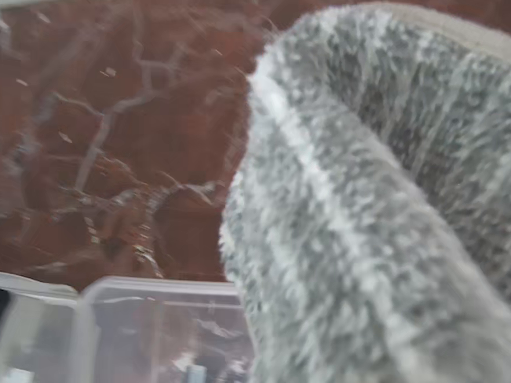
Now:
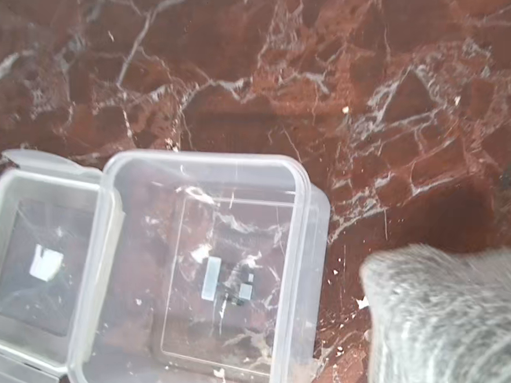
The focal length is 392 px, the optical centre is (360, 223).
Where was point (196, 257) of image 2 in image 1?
[179, 365]
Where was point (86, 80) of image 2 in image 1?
[41, 185]
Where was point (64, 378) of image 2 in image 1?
out of view
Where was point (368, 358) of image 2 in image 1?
out of view
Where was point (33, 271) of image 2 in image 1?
out of view
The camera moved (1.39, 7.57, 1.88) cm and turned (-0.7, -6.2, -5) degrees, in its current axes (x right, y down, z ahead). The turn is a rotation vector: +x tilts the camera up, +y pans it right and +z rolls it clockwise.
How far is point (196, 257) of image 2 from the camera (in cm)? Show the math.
Same point in image 1: (179, 365)
Lens distortion: small, but non-square pixels can throw off triangulation
Depth ≈ 35.7 cm
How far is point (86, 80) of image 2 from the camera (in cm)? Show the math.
Same point in image 1: (41, 185)
Lens distortion: small, but non-square pixels can throw off triangulation
Depth ≈ 42.6 cm
